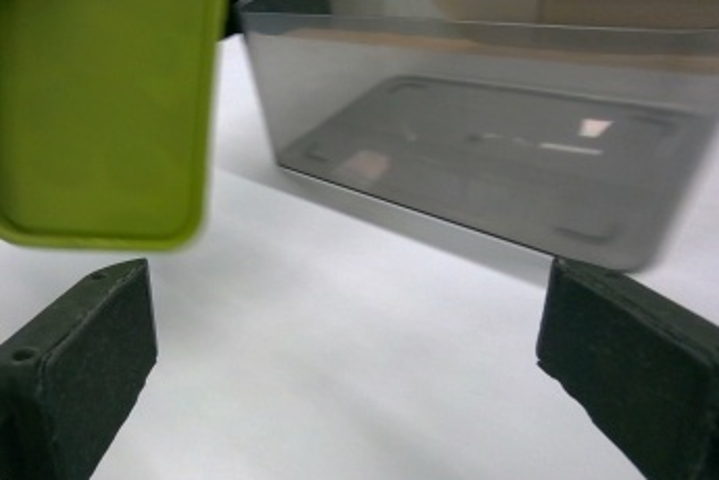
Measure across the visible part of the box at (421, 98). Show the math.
Actual size ≈ 21.2 cm
Endpoints: (252, 66), (704, 152)
Apparent size = √((704 − 252)² + (152 − 66)²) = 460 px
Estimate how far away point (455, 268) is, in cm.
20.9
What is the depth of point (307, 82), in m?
0.240
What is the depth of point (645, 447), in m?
0.074
